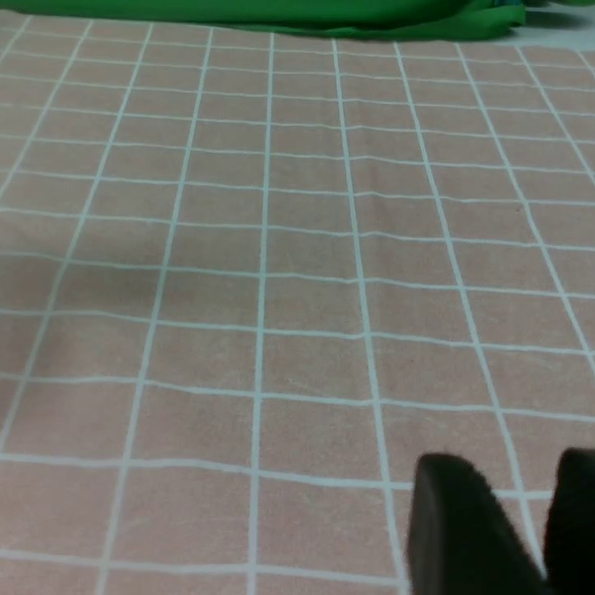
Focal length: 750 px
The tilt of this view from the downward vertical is 51 deg.
